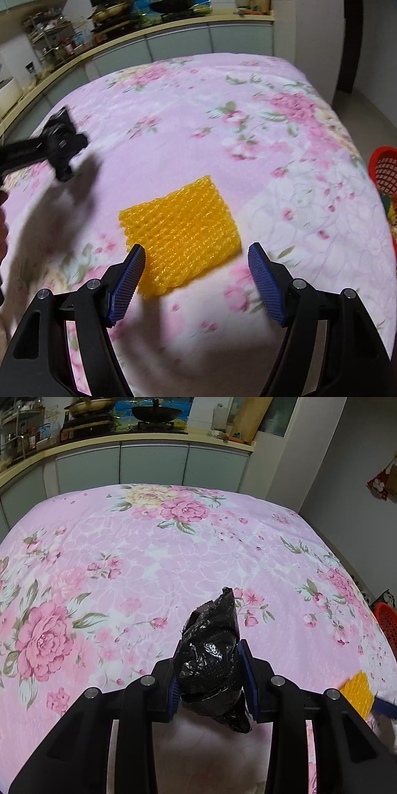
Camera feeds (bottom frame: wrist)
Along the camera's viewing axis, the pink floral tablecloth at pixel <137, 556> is 20.9 cm out.
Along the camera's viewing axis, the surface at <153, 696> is 6.8 cm out.
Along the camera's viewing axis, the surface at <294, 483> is 82.4 cm out.
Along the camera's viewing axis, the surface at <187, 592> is 19.0 cm out.
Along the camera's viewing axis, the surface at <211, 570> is 21.5 cm out.
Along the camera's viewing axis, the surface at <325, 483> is 157.7 cm out.
